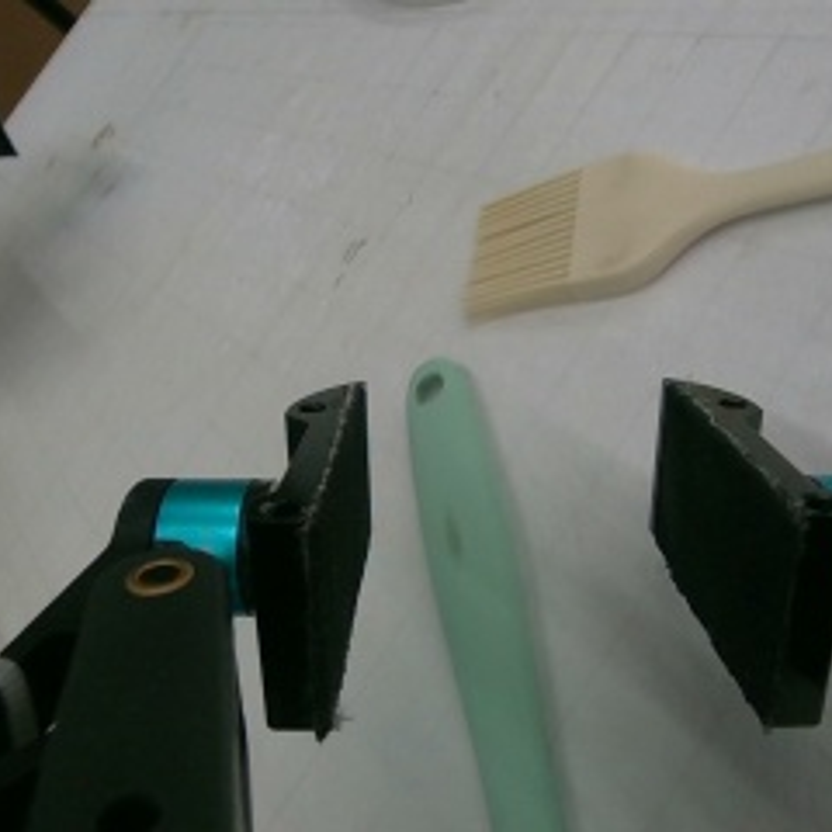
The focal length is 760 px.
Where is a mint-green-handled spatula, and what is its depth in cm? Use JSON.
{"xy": [476, 573], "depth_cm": 14.2}
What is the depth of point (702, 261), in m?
0.146
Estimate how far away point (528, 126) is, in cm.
19.3
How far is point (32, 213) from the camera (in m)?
0.392
